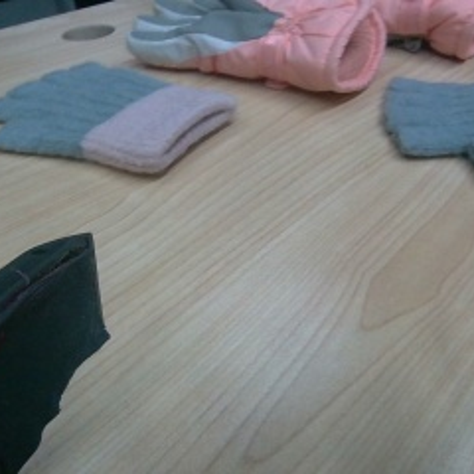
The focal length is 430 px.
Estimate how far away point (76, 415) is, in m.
0.130
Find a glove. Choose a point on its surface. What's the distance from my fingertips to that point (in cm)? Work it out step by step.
Where the fingertips would meet: at (303, 265), depth ≈ 11.4 cm
Glove: at (309, 44), depth ≈ 26.4 cm
Ahead = object depth - fingertip depth = 26.4 - 11.4 = 15.0 cm
Right of the fingertips ≈ 1.7 cm
Down from the fingertips ≈ -12.7 cm
Distance = √(ahead² + right² + down²) = √(15.0² + 1.7² + (-12.7)²) = 19.7 cm
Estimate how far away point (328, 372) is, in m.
0.139
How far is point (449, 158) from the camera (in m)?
0.230
